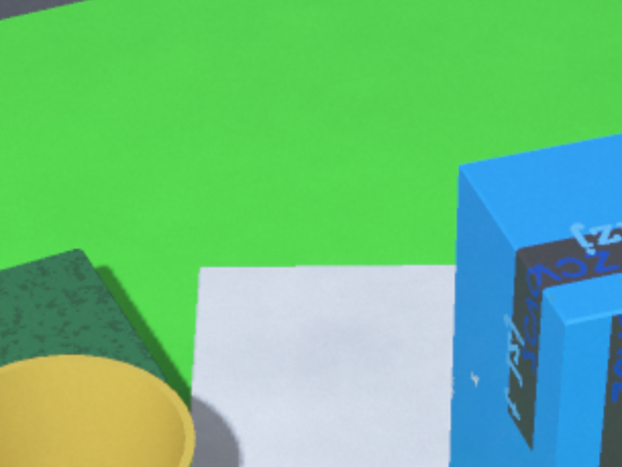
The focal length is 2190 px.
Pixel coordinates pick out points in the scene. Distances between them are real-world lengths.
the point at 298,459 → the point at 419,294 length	10 cm
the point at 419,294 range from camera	82 cm
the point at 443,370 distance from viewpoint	78 cm
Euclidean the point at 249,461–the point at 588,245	22 cm
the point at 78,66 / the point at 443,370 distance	29 cm
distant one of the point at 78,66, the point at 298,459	the point at 78,66
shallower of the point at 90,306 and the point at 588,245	the point at 588,245
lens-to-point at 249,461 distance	75 cm
